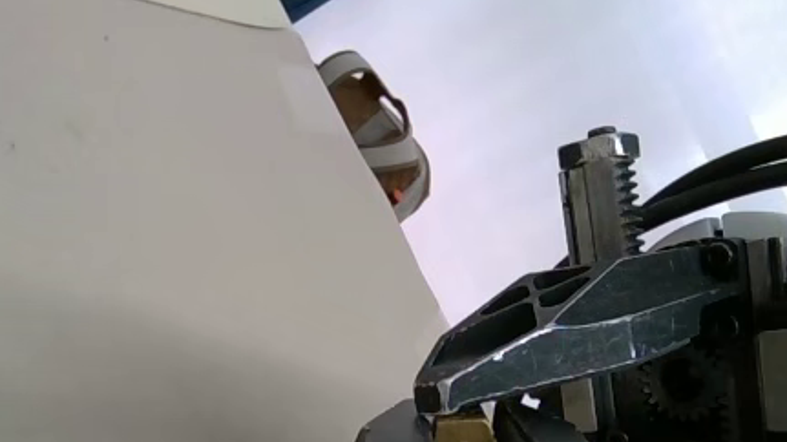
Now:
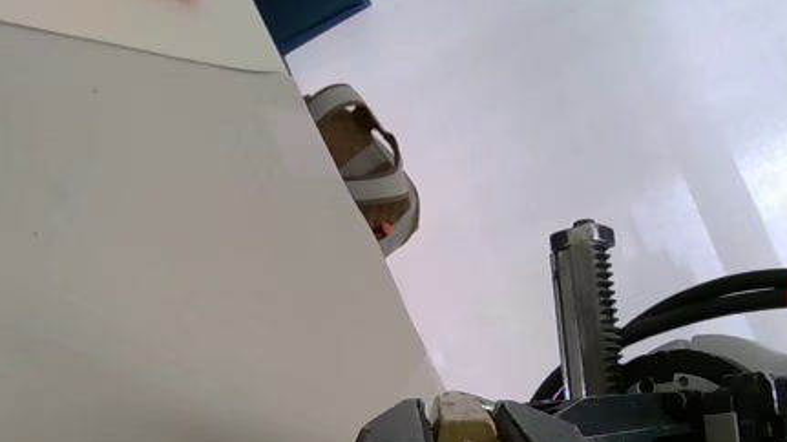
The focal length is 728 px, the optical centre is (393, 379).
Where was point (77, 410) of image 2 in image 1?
[104, 344]
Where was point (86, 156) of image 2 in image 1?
[102, 101]
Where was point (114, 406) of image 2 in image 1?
[139, 342]
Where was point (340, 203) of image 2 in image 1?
[352, 162]
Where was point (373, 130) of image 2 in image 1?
[382, 97]
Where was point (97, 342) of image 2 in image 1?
[120, 281]
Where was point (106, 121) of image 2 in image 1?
[120, 69]
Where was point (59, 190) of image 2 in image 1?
[77, 133]
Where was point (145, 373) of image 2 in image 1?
[168, 313]
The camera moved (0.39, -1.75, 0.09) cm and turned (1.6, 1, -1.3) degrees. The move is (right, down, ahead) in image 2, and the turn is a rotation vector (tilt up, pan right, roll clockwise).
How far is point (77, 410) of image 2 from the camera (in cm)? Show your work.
Same point in image 1: (104, 344)
Lens distortion: small
With the camera's turn undone = (104, 344) rotated by (-1.6, -1, 1.3) degrees = (90, 357)
Disparity in y = 357 - 410 = -53 px
Pixels from centre = 357 - 379 = -22 px
Depth = (focal length × move down - pixels from centre × move ahead) / disparity = (728 × (-1.75) - (-22) × 0.09) / (-53) = (-1274 - (-1.98)) / (-53) = -1272.02 / (-53) = 24.0 cm
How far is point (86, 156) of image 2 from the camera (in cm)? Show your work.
Same point in image 1: (102, 101)
Lens distortion: small
With the camera's turn undone = (102, 101) rotated by (-1.6, -1, 1.3) degrees = (96, 116)
Disparity in y = 116 - 156 = -40 px
Pixels from centre = 116 - 379 = -263 px
Depth = (focal length × move down - pixels from centre × move ahead) / disparity = (728 × (-1.75) - (-263) × 0.09) / (-40) = (-1274 - (-23.67)) / (-40) = -1250.33 / (-40) = 31.3 cm
